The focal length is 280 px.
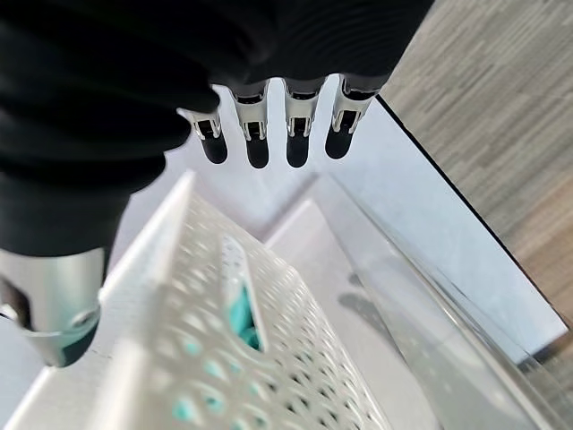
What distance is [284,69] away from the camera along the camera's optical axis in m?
0.07

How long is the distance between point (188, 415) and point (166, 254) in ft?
0.27

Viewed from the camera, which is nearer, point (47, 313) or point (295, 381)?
point (47, 313)

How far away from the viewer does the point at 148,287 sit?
0.412ft

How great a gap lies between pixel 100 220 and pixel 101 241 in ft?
0.04

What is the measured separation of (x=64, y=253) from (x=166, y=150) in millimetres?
48

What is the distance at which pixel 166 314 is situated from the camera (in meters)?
0.12

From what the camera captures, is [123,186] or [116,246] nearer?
[123,186]

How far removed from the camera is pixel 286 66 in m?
0.07

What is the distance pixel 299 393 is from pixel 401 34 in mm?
151

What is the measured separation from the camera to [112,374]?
0.299 ft

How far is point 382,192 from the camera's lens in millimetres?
410

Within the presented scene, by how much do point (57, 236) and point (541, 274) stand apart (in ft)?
3.86

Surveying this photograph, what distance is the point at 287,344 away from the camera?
17.1 centimetres

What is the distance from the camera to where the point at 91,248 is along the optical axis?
0.287 ft

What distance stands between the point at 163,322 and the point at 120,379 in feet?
0.09

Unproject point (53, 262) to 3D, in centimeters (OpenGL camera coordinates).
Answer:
(-6.4, -1.0, -8.3)

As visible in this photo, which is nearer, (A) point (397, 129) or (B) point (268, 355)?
(B) point (268, 355)

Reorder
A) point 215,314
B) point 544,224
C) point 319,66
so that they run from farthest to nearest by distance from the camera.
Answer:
point 544,224 > point 215,314 > point 319,66

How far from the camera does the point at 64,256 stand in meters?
0.08

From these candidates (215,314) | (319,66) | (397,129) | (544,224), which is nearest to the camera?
(319,66)

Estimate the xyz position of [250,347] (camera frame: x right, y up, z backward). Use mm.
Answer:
(-11, -60, -142)

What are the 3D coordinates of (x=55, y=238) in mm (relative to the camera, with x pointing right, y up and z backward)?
(-60, -3, -78)
